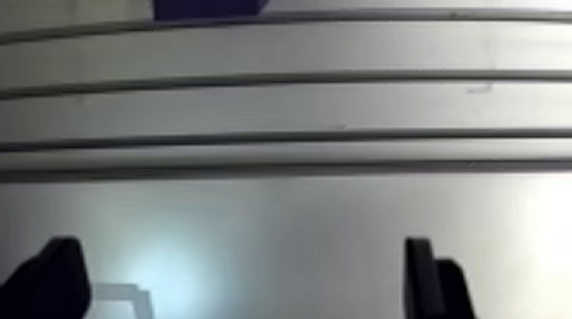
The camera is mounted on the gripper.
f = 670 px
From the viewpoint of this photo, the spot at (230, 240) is 57.7 cm away.
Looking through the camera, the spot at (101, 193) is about 57.0 cm away.
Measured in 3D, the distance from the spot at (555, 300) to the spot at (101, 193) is 42.8 cm.
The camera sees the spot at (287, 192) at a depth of 55.6 cm.
